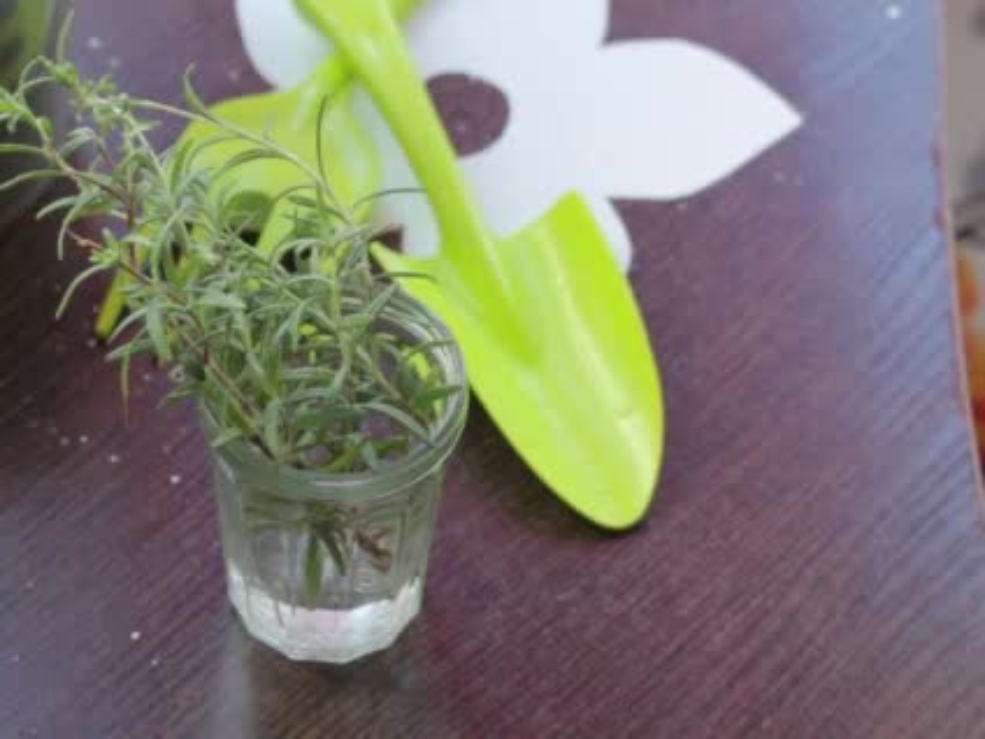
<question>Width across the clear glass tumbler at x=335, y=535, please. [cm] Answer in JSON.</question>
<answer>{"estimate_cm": 7.6}</answer>
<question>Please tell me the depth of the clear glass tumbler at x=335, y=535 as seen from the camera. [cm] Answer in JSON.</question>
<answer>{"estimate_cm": 84.7}</answer>
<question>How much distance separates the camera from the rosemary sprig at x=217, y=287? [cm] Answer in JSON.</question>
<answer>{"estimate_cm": 80.2}</answer>
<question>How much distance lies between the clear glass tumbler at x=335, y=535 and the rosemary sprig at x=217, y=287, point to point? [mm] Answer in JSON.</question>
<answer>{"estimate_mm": 87}</answer>
